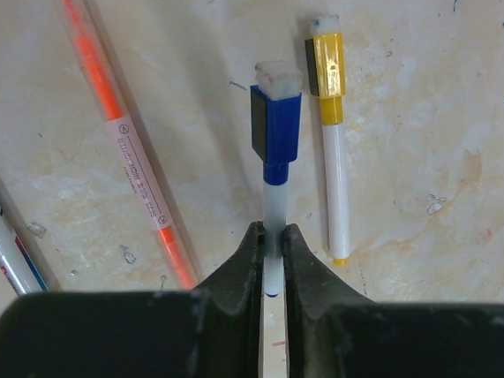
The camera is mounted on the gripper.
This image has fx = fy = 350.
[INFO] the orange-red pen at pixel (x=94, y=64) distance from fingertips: 9.5 cm.
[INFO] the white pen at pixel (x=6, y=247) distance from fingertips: 11.0 cm.
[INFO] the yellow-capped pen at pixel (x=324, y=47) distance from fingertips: 7.7 cm.
